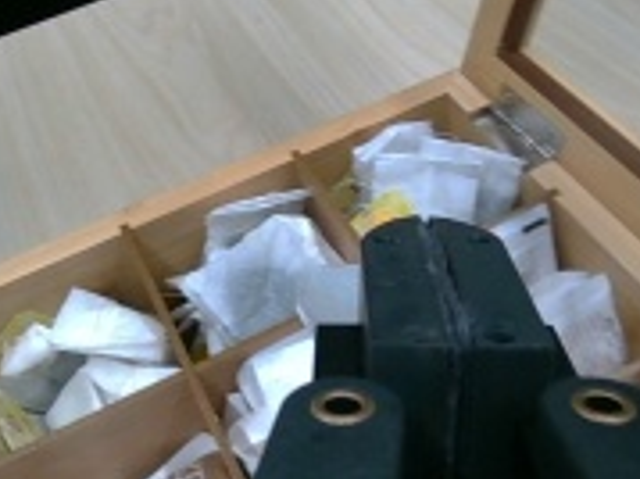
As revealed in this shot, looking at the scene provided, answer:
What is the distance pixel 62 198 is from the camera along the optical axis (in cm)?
41.2

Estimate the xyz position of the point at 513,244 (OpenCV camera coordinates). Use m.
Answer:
(0.067, 0.002, 0.266)

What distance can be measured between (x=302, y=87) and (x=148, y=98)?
91mm

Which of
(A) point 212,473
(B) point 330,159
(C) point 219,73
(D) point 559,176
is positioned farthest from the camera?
(C) point 219,73

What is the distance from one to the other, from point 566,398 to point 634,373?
0.557 feet

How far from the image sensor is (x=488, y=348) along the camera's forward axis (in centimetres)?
7.7

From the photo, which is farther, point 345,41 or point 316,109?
point 345,41

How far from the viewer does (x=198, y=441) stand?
26.6 cm

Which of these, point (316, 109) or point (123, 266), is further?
point (316, 109)

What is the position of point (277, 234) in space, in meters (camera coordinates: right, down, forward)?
(-0.015, -0.002, 0.281)

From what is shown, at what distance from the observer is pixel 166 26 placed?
0.50m

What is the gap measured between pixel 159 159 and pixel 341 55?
12.6 centimetres

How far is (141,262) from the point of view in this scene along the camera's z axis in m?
0.28

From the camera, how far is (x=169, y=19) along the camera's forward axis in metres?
0.51

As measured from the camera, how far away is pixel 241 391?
25.7 centimetres

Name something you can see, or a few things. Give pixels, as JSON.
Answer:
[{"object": "thin yellow tea bag", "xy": [380, 216]}]

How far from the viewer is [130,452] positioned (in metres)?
0.26

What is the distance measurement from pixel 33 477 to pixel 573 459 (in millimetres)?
217
